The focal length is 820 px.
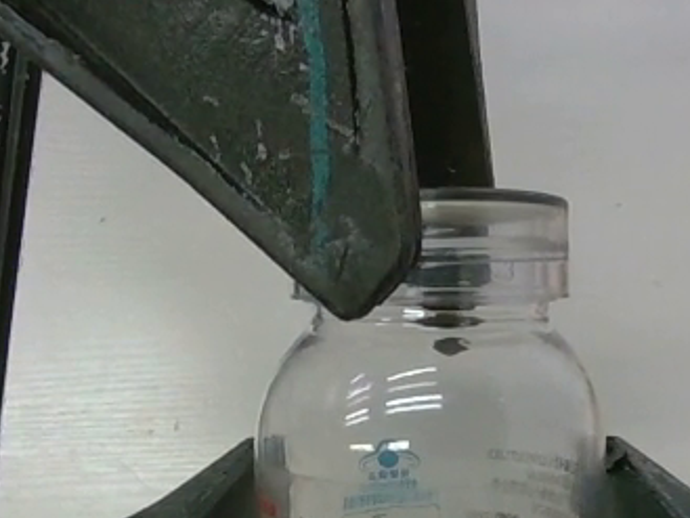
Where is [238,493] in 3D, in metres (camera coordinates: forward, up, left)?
(0.114, -0.033, 0.015)

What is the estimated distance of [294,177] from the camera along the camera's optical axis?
10.3cm

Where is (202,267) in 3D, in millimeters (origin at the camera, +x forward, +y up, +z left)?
(366, -5, 60)

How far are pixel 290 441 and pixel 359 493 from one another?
1.3cm

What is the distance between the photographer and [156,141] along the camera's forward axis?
0.363 feet

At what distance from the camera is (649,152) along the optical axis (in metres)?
0.394

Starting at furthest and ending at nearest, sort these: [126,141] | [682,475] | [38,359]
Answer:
1. [126,141]
2. [38,359]
3. [682,475]

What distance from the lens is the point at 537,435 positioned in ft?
0.345

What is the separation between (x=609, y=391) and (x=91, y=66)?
281 mm

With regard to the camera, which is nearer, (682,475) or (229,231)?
(682,475)

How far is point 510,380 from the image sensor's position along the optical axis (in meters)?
0.106

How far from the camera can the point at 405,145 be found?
0.325ft

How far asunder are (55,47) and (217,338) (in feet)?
0.806

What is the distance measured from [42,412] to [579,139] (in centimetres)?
26.9

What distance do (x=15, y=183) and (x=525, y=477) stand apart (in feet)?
1.088

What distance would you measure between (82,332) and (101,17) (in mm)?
258

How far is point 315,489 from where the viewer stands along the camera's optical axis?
105 millimetres

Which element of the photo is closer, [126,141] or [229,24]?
[229,24]

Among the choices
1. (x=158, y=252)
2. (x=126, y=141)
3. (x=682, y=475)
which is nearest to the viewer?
(x=682, y=475)

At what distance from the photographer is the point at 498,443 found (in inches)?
4.04

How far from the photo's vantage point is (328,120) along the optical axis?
10.2cm

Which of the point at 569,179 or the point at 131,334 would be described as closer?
the point at 131,334

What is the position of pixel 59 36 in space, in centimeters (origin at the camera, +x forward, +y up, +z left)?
(11.3, 2.8, 3.6)
